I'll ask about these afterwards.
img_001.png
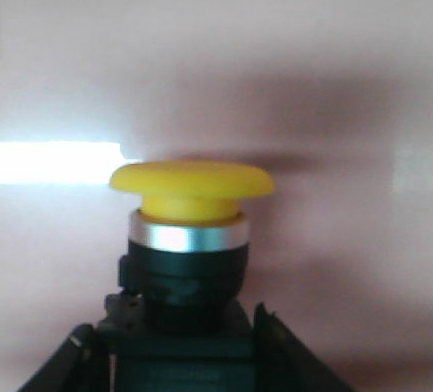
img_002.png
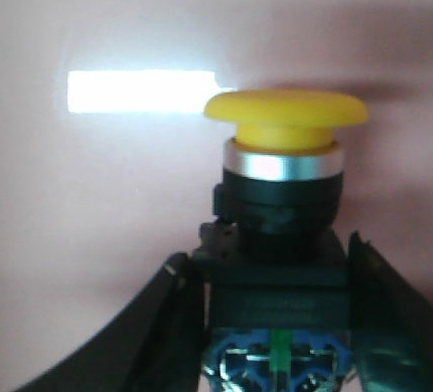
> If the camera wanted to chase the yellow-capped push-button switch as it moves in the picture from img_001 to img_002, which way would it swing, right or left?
right
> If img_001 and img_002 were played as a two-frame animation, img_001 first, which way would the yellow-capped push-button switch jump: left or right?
right
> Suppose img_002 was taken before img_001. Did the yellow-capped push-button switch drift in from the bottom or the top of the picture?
the top
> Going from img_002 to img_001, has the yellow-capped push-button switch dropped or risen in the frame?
dropped
